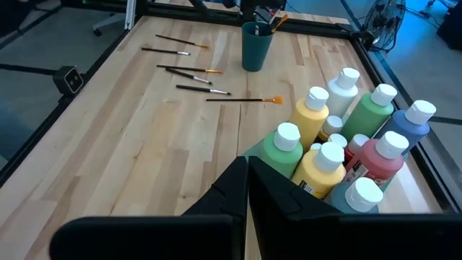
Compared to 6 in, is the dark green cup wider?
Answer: No
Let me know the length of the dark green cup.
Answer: close to 4.7 in
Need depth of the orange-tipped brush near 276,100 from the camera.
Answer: That's 21.9 in.
